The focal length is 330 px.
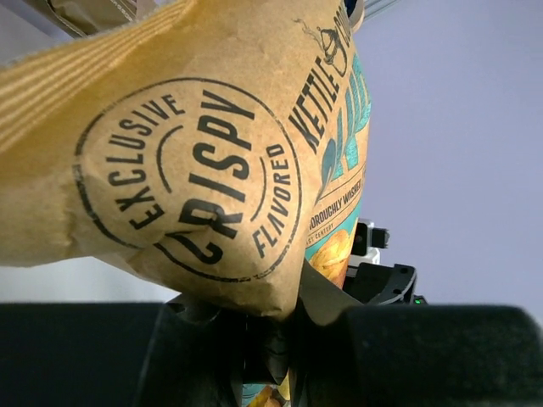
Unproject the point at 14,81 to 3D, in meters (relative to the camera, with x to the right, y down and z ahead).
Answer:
(-0.052, -0.025, 0.066)

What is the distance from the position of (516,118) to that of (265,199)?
81.3 centimetres

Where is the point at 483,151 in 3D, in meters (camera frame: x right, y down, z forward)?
(0.450, -0.118, 0.700)

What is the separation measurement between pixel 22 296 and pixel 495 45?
37.21 inches

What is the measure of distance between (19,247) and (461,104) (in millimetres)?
841

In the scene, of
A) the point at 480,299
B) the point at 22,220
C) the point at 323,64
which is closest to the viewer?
the point at 22,220

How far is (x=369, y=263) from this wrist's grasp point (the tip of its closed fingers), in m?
0.264

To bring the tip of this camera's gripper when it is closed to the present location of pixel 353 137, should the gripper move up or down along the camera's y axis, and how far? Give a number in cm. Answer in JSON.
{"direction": "up", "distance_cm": 4.6}

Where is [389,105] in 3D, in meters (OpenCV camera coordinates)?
(0.277, -0.239, 0.778)

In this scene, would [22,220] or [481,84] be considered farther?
[481,84]

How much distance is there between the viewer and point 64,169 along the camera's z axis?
0.064 metres

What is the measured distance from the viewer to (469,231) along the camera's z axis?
2.290ft

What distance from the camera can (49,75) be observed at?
0.228ft

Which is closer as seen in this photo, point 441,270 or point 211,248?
point 211,248

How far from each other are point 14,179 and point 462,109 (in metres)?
0.835

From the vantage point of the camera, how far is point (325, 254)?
5.42 inches

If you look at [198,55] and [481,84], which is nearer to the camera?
[198,55]

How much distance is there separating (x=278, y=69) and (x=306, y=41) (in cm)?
1.7

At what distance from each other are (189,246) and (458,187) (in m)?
0.768

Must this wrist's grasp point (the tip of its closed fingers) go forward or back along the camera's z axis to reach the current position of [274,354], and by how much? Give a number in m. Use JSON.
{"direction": "back", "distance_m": 0.053}

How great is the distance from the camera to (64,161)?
0.212ft

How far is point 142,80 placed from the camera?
2.99 inches

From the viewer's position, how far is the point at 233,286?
0.242 ft

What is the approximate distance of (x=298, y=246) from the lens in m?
0.082

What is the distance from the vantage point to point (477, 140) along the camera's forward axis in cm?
70.7

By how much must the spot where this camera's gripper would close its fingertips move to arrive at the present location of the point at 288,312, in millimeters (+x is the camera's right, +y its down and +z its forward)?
(6, 8, -65)

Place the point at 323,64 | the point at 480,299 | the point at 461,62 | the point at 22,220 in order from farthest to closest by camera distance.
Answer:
the point at 461,62 → the point at 480,299 → the point at 323,64 → the point at 22,220
